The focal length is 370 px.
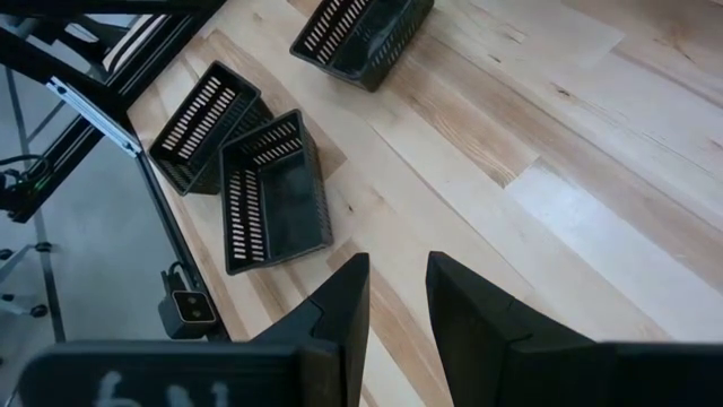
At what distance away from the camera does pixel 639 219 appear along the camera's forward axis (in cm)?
28.5

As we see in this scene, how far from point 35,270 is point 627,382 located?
293.6 centimetres

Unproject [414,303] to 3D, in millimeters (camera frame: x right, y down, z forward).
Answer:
(46, 89, 339)

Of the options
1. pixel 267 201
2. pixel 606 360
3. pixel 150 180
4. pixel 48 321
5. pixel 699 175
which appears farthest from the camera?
pixel 48 321

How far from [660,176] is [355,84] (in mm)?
295

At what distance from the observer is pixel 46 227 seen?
2.257 meters

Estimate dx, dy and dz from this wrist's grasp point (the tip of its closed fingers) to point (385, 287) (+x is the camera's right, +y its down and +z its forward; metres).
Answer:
(0.010, 0.059, 0.246)

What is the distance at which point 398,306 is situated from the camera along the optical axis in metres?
0.344

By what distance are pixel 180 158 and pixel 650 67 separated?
549mm

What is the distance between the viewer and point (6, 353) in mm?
2030

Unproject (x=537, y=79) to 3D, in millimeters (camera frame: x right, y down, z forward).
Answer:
(167, -123, 352)

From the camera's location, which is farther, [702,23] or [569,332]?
[702,23]

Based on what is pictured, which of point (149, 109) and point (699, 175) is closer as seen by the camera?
point (699, 175)

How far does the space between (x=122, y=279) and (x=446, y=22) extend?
6.487 feet

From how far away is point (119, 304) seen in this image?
175.4cm

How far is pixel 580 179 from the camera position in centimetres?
31.1

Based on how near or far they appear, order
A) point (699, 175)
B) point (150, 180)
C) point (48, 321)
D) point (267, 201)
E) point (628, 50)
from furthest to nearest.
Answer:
point (48, 321) > point (150, 180) > point (267, 201) > point (628, 50) > point (699, 175)

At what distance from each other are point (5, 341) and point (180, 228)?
2490mm

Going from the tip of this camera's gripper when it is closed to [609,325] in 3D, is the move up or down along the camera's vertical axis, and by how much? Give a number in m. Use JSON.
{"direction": "down", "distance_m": 0.070}

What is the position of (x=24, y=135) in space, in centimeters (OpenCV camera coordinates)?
(-247.6, -52.6, 263.9)

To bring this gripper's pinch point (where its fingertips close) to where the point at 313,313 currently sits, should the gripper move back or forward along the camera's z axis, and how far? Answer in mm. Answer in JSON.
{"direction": "back", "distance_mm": 41}

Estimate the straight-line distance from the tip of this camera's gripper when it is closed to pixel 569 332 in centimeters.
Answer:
5.4

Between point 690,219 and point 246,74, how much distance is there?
1.754 ft

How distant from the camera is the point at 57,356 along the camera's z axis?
3.4 cm

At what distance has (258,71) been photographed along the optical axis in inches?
20.73

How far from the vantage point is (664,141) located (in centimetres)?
29.3
